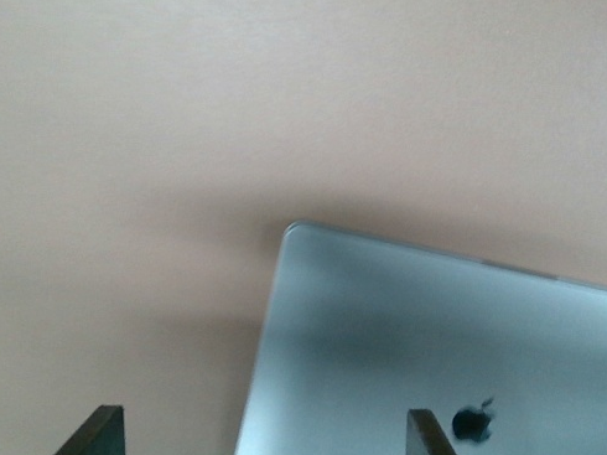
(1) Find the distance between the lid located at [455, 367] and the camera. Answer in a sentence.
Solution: That's 32.0 cm.
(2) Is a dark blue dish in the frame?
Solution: no
